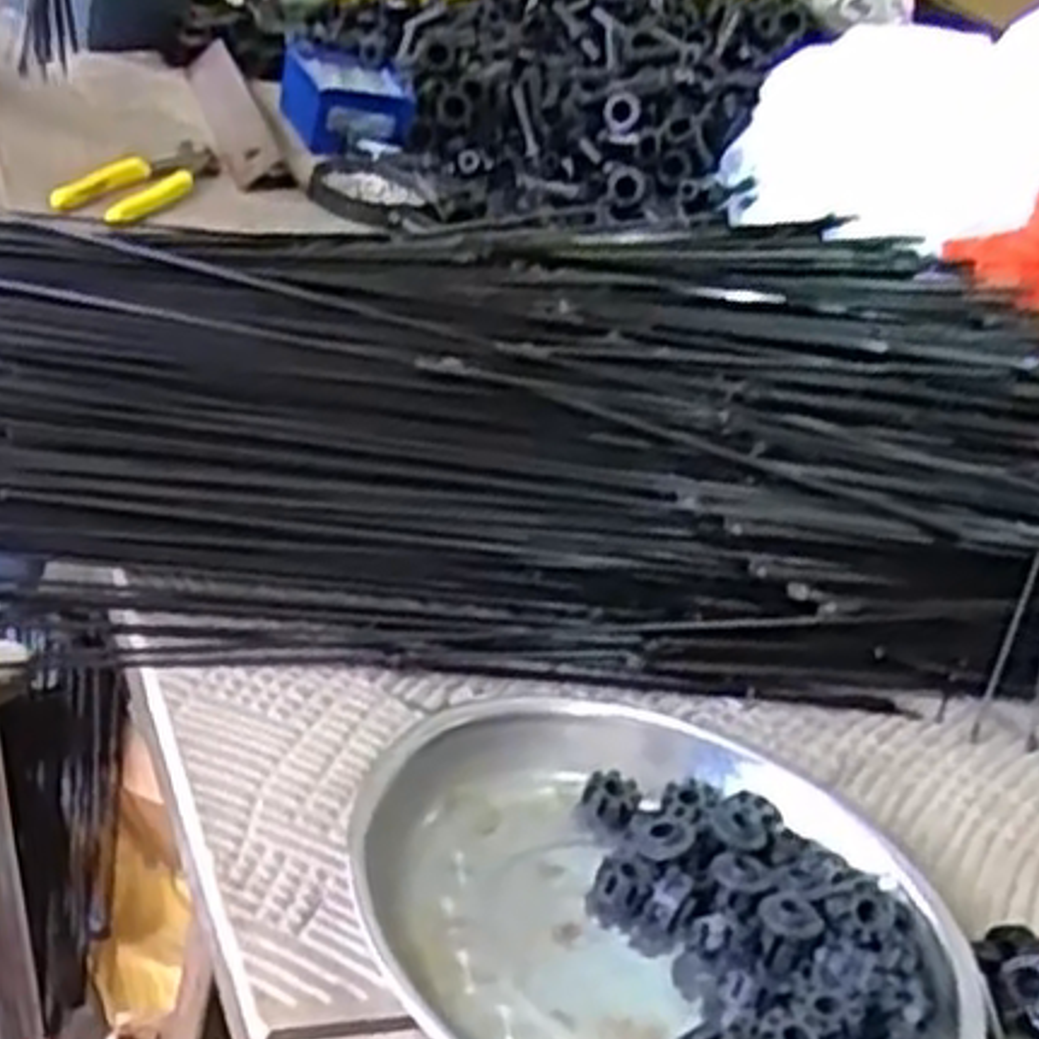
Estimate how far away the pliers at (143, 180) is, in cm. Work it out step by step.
Opposite edges: (48, 211), (218, 163)
Actual span across the view ≈ 10.8 cm
Span in the image = sqrt((218 - 48)^2 + (211 - 163)^2) = 177 px
Focal length ≈ 1500 px
Distance from the camera = focal length * actual span / span in the image = 1500 * 10.8 / 177 = 91.5 cm
